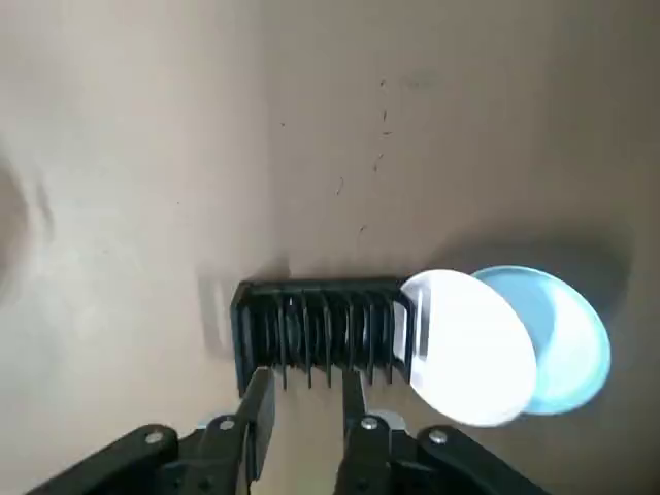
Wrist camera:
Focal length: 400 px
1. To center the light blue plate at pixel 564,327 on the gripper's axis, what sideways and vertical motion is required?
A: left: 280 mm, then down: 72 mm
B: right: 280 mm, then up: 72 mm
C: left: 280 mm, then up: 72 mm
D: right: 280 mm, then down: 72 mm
D: right: 280 mm, then down: 72 mm
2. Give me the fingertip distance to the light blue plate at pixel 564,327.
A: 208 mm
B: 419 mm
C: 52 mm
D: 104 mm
B: 419 mm
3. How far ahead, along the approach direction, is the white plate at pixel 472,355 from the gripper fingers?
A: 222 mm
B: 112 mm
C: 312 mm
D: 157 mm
C: 312 mm
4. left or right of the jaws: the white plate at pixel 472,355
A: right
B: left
A: right
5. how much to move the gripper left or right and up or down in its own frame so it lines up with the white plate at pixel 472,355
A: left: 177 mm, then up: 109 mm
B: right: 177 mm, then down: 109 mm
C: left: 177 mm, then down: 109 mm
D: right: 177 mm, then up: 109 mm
B: right: 177 mm, then down: 109 mm
